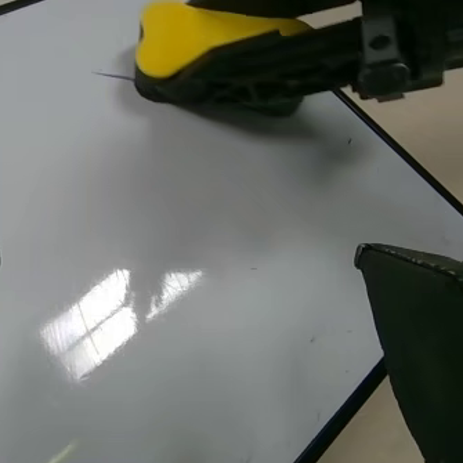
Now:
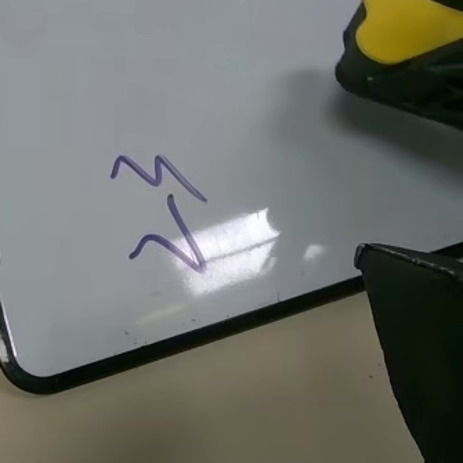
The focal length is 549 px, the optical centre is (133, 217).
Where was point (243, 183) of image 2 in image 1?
[79, 439]
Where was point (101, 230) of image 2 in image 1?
out of view
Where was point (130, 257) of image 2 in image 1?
out of view
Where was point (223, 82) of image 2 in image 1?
[14, 310]
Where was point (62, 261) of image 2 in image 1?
out of view
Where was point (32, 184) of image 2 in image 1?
out of view
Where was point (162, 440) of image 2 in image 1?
out of view
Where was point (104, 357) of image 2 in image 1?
out of view
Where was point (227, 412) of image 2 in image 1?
out of view
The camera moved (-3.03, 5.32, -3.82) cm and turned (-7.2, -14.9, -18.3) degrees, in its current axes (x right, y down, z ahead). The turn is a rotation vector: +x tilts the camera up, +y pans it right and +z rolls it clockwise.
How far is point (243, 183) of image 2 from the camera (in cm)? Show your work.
In image 1: (79, 439)
Lens distortion: small
With the camera's turn undone = (79, 439) rotated by (7.2, 14.9, 18.3) degrees = (166, 357)
Disparity in y = 357 − 183 = 174 px
Pixels from centre = 357 − 217 = 140 px
Depth = (focal length × move down − pixels from centre × move ahead) / disparity = (549 × 5.32 − 140 × (-3.82)) / 174 = (2920.68 − (-534.8)) / 174 = 3455.48 / 174 = 19.9 cm
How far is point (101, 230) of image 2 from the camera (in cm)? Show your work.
In image 1: out of view, so can't triangulate
Depth by eye ≈ 18.2 cm
